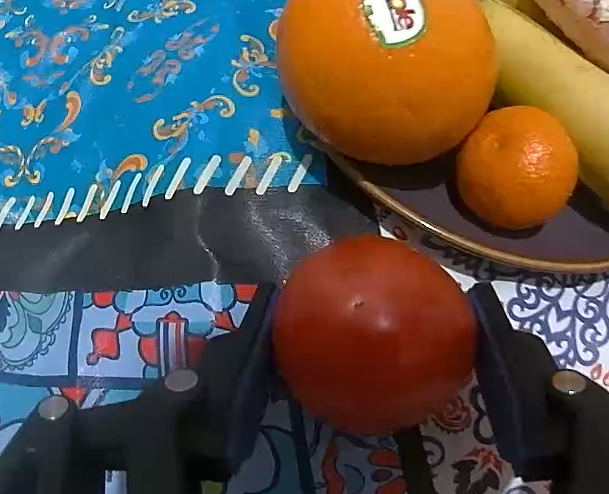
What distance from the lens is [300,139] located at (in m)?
0.148

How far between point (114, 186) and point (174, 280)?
43mm

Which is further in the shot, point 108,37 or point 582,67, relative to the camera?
point 108,37

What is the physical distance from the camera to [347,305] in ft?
0.305

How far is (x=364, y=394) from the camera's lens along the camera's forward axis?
9.3cm

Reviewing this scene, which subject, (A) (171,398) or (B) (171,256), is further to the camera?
(B) (171,256)

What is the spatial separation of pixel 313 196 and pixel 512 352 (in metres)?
0.080

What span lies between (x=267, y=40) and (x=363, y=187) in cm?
7.8

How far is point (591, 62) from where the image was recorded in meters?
0.116

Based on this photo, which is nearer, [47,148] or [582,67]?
[582,67]

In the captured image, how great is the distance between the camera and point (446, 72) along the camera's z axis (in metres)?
0.099

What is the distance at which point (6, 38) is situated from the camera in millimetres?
165

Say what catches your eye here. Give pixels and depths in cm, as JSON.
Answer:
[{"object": "plate", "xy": [524, 251], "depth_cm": 12.4}, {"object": "tomato", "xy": [373, 331], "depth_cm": 9.1}]

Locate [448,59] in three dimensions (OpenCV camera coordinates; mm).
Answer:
(34, -45, 98)

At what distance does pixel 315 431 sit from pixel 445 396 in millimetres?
41

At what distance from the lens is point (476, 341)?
9.9cm

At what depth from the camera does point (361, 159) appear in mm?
124

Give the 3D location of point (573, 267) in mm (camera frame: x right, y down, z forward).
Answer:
(79, 8, 117)
